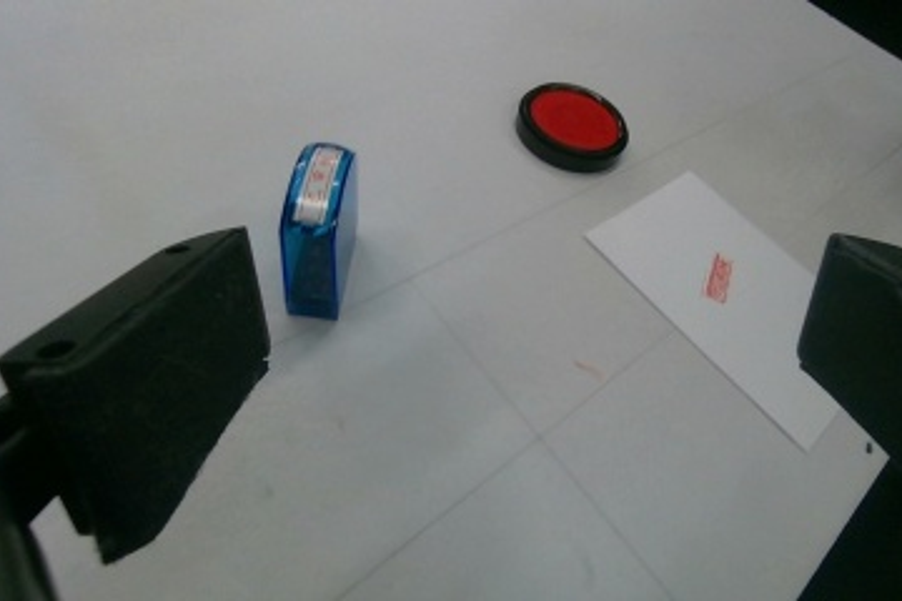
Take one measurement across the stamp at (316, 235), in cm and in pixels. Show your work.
True size ≈ 6.9 cm
Edges: (309, 314), (325, 142)
Size in the image = √((325 - 309)² + (314 - 142)²) = 173 px
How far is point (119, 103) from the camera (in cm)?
26.9
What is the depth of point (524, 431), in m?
0.220
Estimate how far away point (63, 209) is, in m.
0.229
